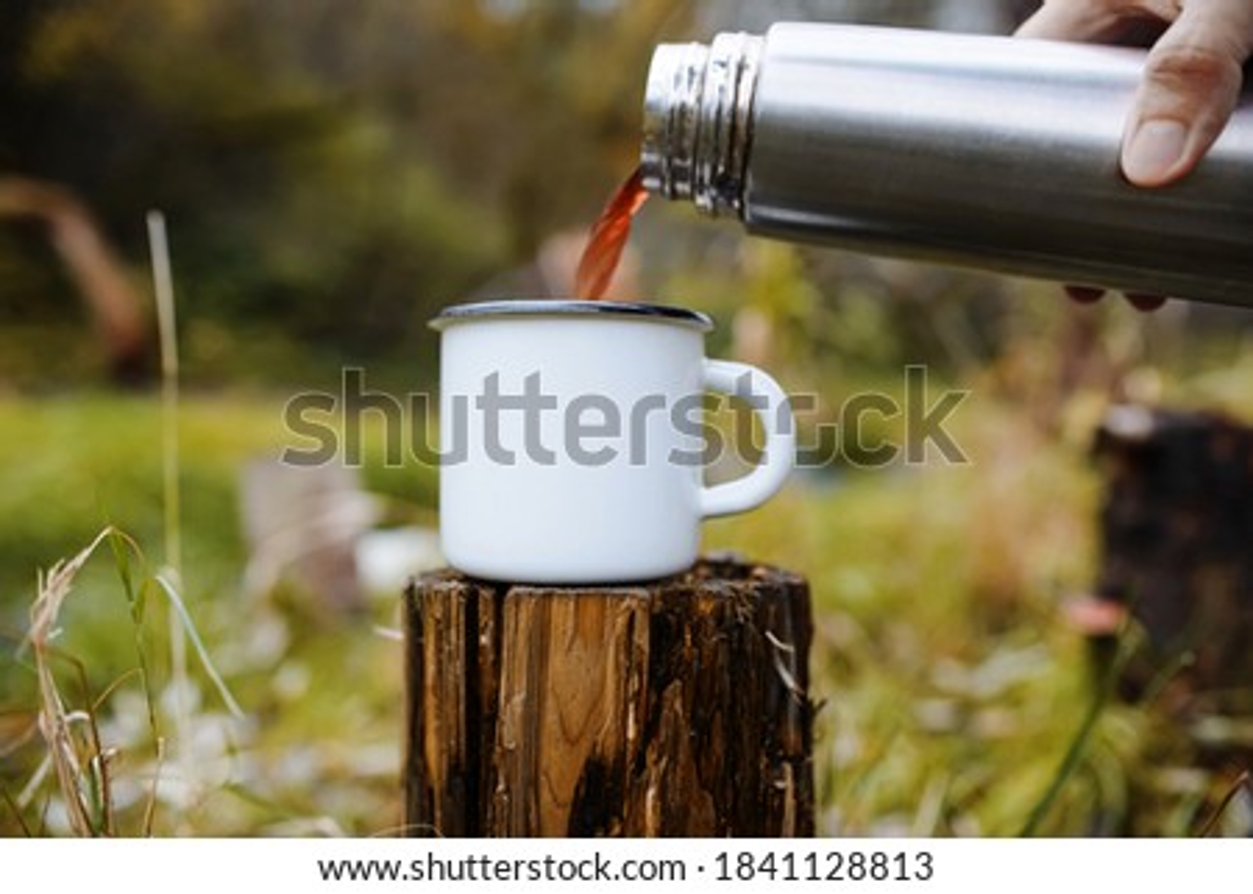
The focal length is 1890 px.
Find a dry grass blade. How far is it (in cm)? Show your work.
Location: (54, 711)
Endpoints: (51, 569), (84, 836)
Size in pixels = sqrt((84 - 51)^2 + (836 - 569)^2) = 269 px
True size ≈ 8.1 cm
Distance from the camera = focal length * true size / size in pixels = 1890 * 8.1 / 269 = 56.9 cm
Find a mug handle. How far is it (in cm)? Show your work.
Location: (772, 430)
Endpoints: (750, 508), (755, 369)
Size in pixels = sqrt((755 - 750)^2 + (508 - 369)^2) = 139 px
True size ≈ 4.4 cm
Distance from the camera = focal length * true size / size in pixels = 1890 * 4.4 / 139 = 59.8 cm
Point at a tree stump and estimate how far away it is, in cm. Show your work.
Location: (611, 706)
Endpoints: (407, 711), (808, 700)
Size in pixels = sqrt((808 - 407)^2 + (711 - 700)^2) = 401 px
True size ≈ 12.2 cm
Distance from the camera = focal length * true size / size in pixels = 1890 * 12.2 / 401 = 57.5 cm
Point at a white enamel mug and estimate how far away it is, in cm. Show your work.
Location: (588, 438)
Endpoints: (441, 441), (794, 435)
Size in pixels = sqrt((794 - 441)^2 + (441 - 435)^2) = 353 px
True size ≈ 10.7 cm
Distance from the camera = focal length * true size / size in pixels = 1890 * 10.7 / 353 = 57.3 cm
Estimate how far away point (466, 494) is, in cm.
58.6
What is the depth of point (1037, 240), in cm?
58.1
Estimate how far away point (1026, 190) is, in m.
0.572
